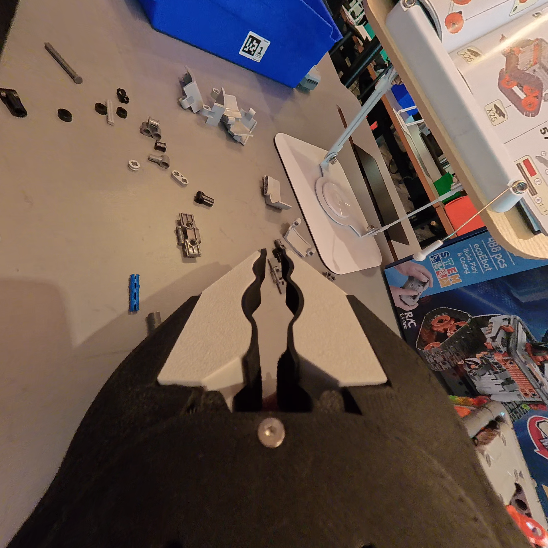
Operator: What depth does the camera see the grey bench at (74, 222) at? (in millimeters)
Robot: It's roughly 145 mm from the lens.
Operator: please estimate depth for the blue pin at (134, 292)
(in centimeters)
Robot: Somewhere near 14.7 cm.
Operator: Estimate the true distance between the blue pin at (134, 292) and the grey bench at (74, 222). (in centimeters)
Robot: My estimate is 5.7 cm.
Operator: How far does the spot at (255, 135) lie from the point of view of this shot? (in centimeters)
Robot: 30.3 cm, roughly.
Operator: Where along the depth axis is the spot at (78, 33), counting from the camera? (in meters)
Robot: I'd estimate 0.197 m.
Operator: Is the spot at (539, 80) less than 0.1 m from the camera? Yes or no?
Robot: no
